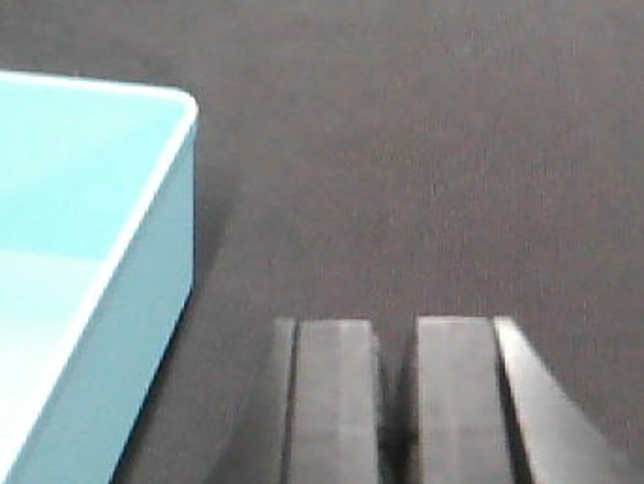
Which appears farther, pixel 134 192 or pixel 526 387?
pixel 134 192

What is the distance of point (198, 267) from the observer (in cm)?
46.5

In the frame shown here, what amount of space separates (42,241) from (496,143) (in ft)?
0.83

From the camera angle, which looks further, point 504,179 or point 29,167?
point 504,179

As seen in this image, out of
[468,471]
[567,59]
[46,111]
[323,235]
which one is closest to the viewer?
[468,471]

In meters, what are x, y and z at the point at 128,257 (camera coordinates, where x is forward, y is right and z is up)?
(0.337, -0.068, -0.005)

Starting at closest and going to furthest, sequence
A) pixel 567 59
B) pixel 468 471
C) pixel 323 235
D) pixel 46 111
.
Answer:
pixel 468 471
pixel 46 111
pixel 323 235
pixel 567 59

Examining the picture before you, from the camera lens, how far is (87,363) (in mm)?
315

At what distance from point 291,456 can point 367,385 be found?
12 millimetres

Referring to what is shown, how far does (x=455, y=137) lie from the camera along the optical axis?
538mm

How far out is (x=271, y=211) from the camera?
494 mm

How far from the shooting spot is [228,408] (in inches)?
15.94

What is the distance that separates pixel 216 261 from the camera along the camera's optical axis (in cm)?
46.7

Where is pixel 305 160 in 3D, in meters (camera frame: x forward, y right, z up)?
(0.526, -0.010, 0.046)

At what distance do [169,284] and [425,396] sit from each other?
0.31m

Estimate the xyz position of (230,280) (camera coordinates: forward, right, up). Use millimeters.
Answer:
(458, -44, -18)

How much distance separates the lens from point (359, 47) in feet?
2.01

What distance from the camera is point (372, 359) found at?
0.10m

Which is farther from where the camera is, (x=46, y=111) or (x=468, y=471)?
(x=46, y=111)

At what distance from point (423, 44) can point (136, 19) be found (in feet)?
0.65

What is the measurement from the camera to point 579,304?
0.44 metres

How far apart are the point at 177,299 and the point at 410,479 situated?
0.34 meters

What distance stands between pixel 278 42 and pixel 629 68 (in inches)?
9.17
